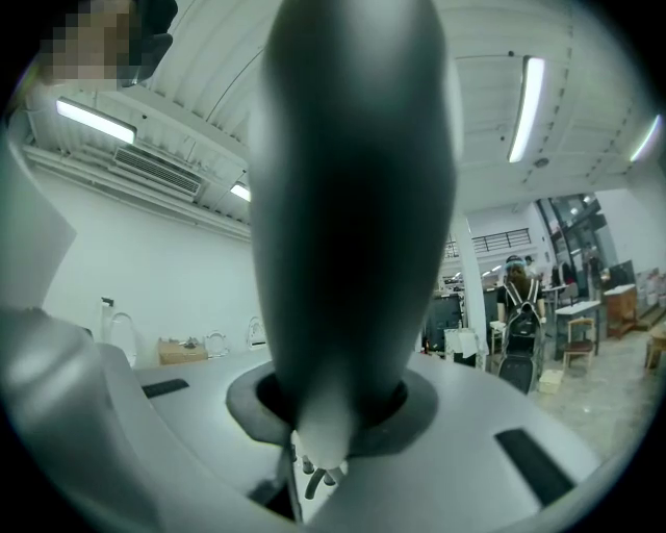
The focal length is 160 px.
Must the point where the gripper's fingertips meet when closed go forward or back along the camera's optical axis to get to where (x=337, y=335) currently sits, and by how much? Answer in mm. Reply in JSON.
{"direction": "back", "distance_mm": 61}

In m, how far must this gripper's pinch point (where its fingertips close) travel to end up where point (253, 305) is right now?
3.260

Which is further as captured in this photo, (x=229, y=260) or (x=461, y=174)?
(x=229, y=260)

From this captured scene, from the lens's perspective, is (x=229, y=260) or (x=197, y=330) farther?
(x=229, y=260)

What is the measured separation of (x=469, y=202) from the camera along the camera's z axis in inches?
78.73

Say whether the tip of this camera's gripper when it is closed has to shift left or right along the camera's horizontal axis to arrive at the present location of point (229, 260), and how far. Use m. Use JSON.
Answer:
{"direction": "left", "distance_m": 1.958}

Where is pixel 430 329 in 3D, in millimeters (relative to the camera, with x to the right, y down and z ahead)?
(1506, 1048, 2158)

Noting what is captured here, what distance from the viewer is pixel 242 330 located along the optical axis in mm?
2532

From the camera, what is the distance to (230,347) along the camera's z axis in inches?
88.80

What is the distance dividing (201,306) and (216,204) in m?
1.725

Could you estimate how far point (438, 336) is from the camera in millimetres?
2038

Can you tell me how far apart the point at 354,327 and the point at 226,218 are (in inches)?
118.88

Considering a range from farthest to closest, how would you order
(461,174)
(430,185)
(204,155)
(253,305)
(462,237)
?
1. (253,305)
2. (462,237)
3. (461,174)
4. (204,155)
5. (430,185)

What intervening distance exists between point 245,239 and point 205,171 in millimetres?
1513

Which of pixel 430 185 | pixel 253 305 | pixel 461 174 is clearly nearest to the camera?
pixel 430 185

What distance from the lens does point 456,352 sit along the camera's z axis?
1.389m

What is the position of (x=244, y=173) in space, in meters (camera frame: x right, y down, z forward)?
(-1.177, -1.164, 1.688)

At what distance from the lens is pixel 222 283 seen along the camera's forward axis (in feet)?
7.862

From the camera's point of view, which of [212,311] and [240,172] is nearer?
[240,172]

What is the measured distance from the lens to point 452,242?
6444 mm

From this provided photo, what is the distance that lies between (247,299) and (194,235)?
1.489m

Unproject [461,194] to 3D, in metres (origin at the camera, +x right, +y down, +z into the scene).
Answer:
(2.069, -1.140, 2.035)

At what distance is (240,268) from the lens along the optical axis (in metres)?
2.759

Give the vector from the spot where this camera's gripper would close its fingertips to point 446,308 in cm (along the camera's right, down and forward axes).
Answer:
(174.1, 64.9, 198.0)

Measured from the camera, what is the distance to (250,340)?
2484 millimetres

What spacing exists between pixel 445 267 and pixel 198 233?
343.72 inches

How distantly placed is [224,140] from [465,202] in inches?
132.63
